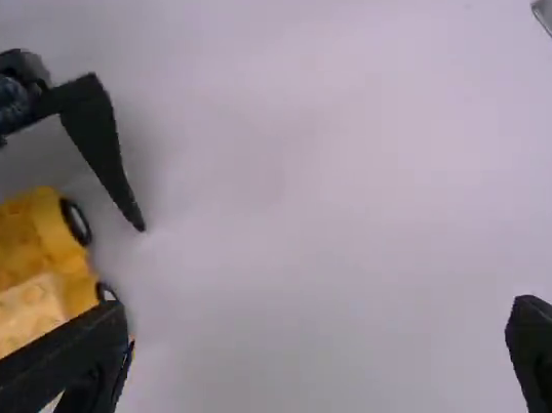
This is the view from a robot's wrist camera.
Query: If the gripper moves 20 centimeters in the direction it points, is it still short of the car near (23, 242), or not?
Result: no
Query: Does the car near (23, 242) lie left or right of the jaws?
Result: left
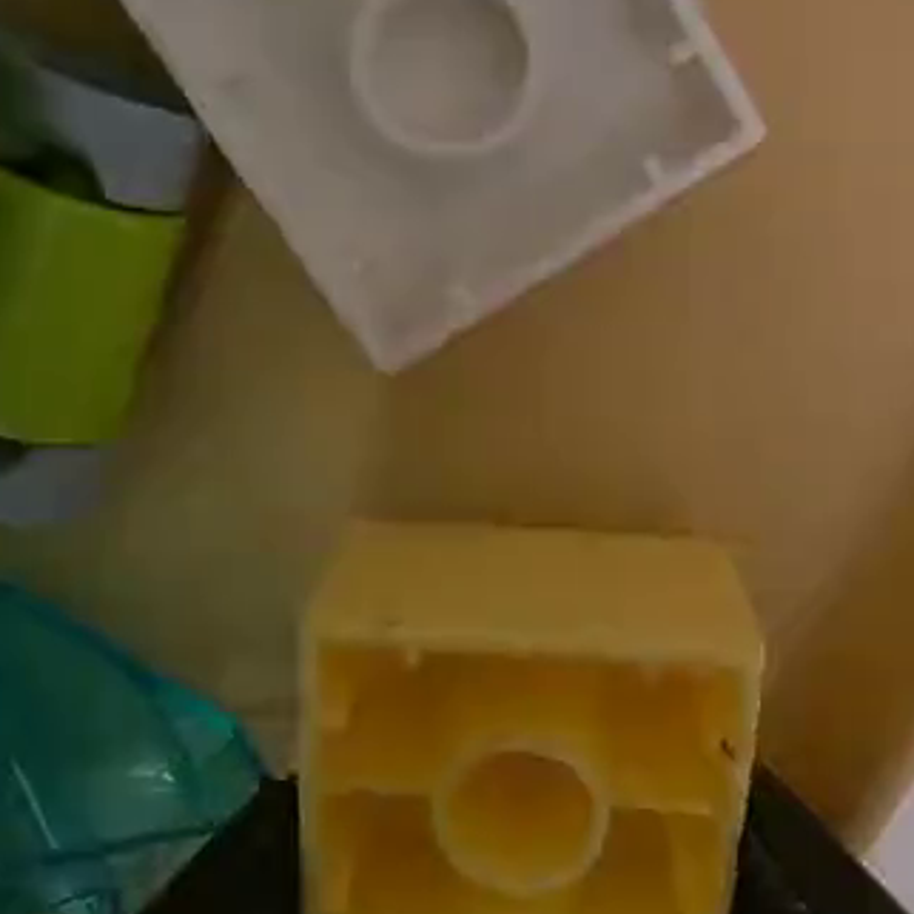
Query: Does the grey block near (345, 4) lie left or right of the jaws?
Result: left
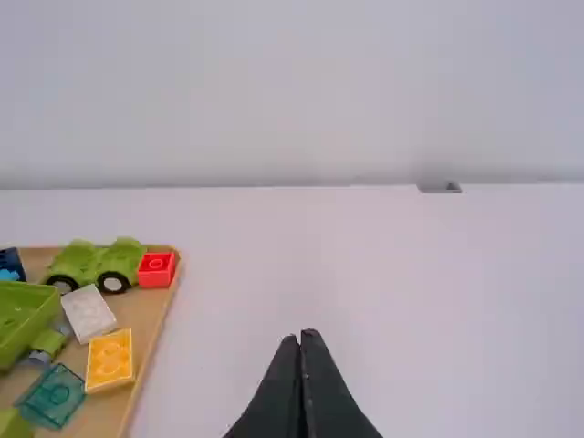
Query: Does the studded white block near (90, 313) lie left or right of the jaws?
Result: left
